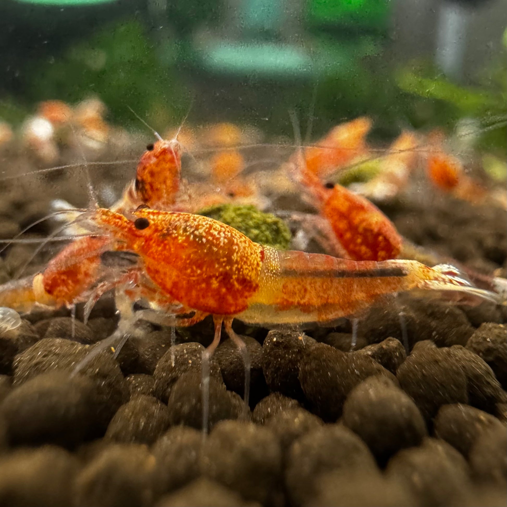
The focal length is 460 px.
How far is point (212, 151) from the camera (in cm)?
3.6
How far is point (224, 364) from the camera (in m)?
0.03
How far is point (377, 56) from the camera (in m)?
0.03
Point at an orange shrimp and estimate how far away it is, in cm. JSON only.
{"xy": [261, 272], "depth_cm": 2.8}
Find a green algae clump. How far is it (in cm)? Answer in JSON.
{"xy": [252, 223], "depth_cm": 3.2}
